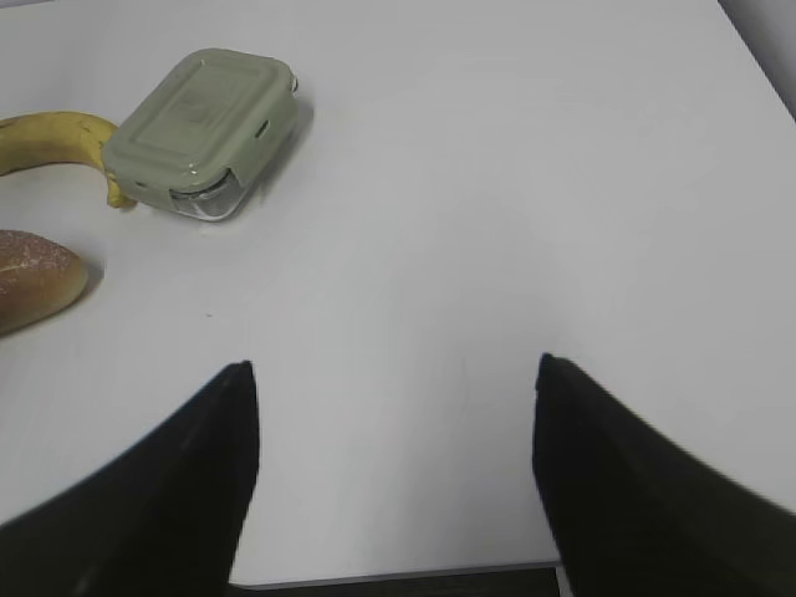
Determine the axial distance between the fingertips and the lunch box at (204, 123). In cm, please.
Approximately 32.7 cm.
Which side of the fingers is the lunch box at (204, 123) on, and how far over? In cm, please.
Left by 12.4 cm.
